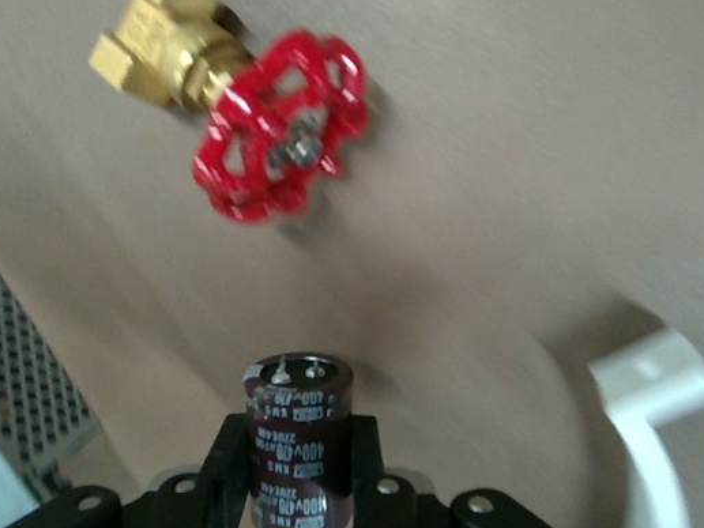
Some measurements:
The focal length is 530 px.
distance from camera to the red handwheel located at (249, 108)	108 mm.
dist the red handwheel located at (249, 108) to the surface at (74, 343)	130 mm.
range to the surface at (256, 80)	107 mm.
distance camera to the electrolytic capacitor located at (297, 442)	133 mm.
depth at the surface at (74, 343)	189 mm.
